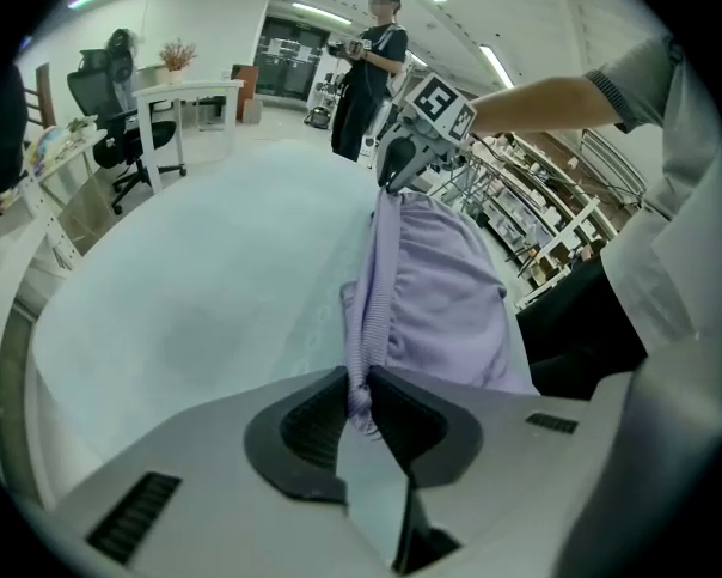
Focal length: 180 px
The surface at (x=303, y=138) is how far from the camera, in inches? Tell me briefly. The depth of the surface at (x=303, y=138) is 87.0 inches.
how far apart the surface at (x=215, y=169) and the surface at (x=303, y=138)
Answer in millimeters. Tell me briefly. Going straight from the surface at (x=215, y=169) to the surface at (x=303, y=138) covers 3043 millimeters.
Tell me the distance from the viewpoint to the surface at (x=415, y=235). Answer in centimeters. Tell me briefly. The depth of the surface at (x=415, y=235) is 24.3 centimeters.
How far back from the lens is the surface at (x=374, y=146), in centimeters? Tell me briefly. The estimated depth of the surface at (x=374, y=146) from the camera is 261.3 centimeters.
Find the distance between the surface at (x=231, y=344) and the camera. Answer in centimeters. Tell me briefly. The surface at (x=231, y=344) lies at roughly 10.8 centimeters from the camera.
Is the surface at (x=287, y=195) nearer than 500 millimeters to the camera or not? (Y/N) Y.
